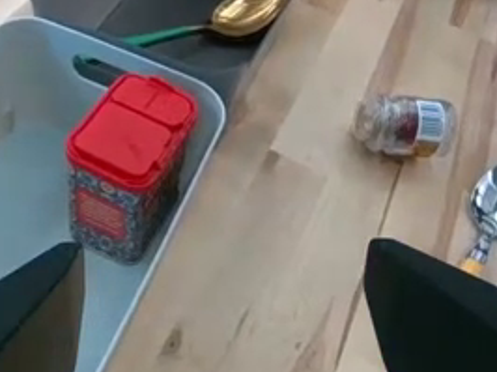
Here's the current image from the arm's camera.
What is the depth value of the green-handled gold spoon? Use a full sentence.
From where the picture was taken, the green-handled gold spoon is about 0.466 meters away.
Measure the width of the small spice jar at (127,141) from the image. Use a full sentence.
To fit around the small spice jar at (127,141), the fingers should spread 0.057 meters.
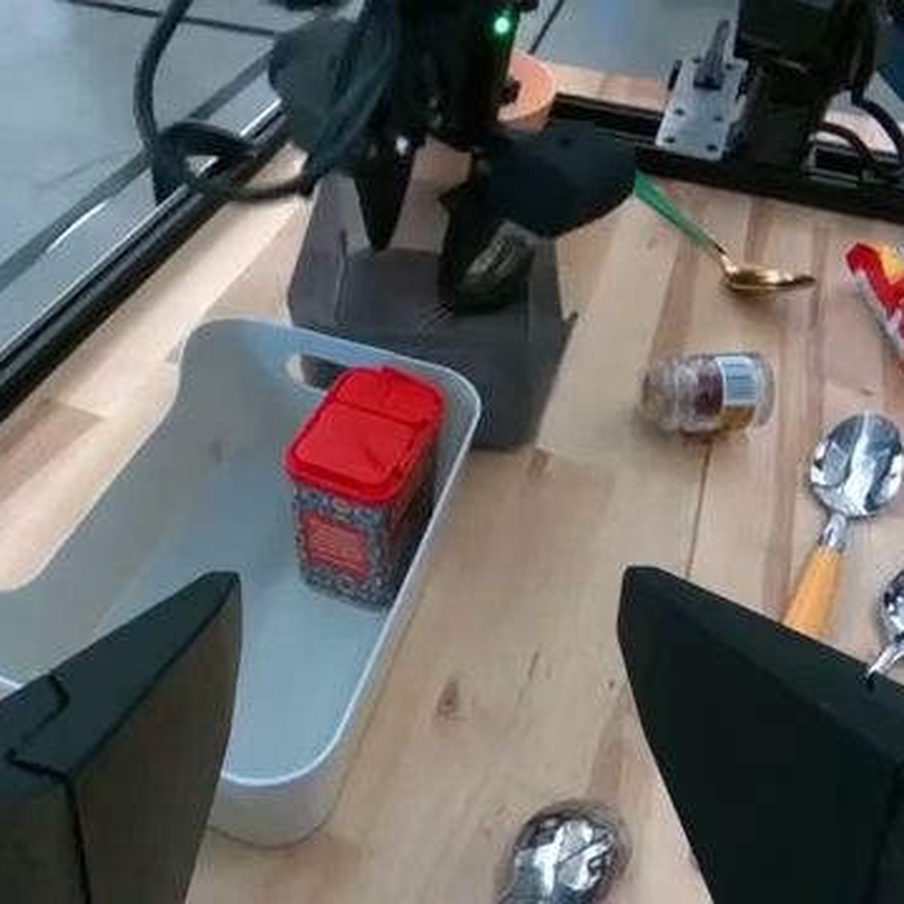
What is the depth value of the white bin at (189,516)? Use a full sentence.
From where the picture was taken, the white bin at (189,516) is about 0.397 meters away.
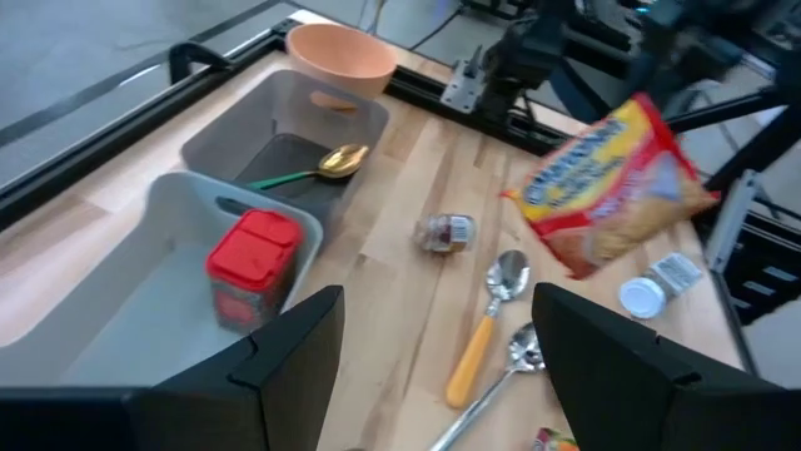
What is the depth value of the small spice jar at (446,231)? Use a full sentence.
From where the picture was taken, the small spice jar at (446,231) is about 0.430 meters away.
